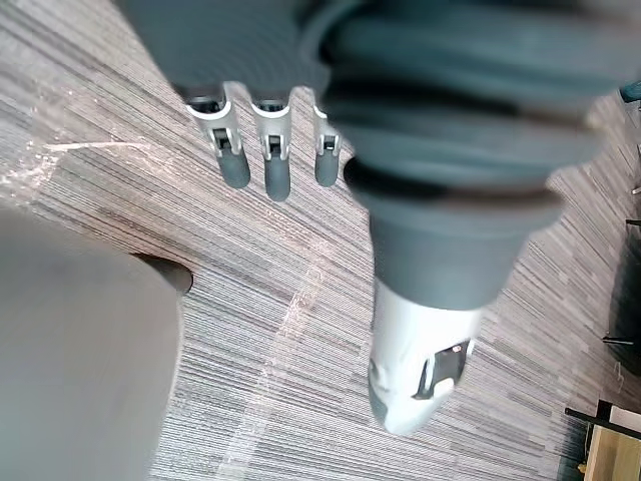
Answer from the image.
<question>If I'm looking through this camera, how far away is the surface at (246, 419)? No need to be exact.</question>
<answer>Close to 0.56 m.</answer>
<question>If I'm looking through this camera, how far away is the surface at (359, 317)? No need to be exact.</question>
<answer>Close to 0.68 m.</answer>
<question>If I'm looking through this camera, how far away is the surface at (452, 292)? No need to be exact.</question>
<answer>Close to 0.07 m.</answer>
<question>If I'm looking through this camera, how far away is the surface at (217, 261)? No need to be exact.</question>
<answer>Close to 0.53 m.</answer>
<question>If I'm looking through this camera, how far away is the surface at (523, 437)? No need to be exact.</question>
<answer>Close to 0.97 m.</answer>
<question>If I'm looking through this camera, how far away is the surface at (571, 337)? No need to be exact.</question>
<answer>Close to 1.15 m.</answer>
